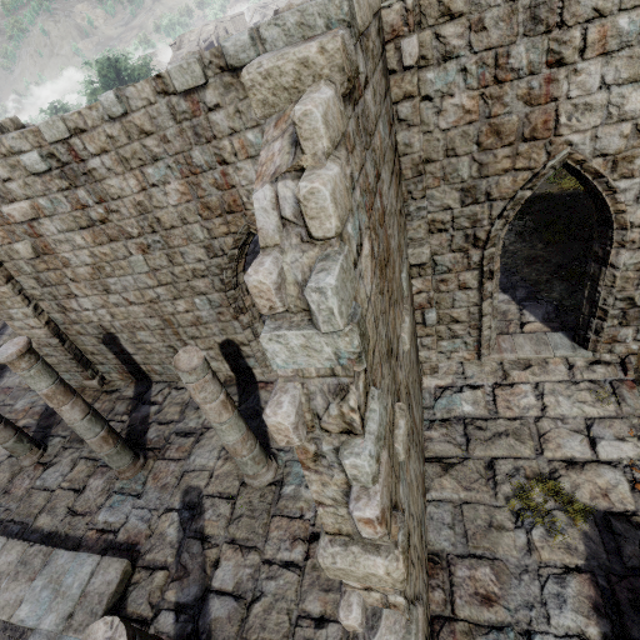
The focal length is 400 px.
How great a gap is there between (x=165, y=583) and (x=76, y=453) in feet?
16.4

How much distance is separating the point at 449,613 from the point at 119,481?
7343mm

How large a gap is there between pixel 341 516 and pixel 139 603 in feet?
18.5

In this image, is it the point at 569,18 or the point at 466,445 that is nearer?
the point at 569,18

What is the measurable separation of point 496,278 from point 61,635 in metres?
9.79

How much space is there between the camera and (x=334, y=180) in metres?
2.64

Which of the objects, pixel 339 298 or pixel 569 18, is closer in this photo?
pixel 339 298

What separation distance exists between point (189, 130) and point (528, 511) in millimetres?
8300

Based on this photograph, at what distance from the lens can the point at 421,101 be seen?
5880mm

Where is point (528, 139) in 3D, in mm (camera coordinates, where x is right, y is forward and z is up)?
(2945, 5924, 2559)

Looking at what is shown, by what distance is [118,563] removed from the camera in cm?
704

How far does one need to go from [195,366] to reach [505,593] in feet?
18.2

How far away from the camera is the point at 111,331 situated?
10.5 metres

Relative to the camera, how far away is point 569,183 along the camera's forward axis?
43.2ft

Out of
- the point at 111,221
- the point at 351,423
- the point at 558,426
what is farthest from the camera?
the point at 111,221

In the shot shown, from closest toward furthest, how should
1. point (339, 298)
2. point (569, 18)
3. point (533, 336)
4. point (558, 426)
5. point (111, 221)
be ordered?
point (339, 298), point (569, 18), point (558, 426), point (111, 221), point (533, 336)

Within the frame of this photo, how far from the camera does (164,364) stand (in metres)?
11.0

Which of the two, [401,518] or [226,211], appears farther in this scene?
[226,211]

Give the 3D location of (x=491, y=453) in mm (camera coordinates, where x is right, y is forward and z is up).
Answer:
(3046, 7202, -2386)

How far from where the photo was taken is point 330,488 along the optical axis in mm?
3366

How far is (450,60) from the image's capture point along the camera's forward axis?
218 inches

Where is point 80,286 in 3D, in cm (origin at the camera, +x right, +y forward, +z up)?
(-592, 964, 80)

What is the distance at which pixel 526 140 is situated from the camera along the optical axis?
5935 millimetres
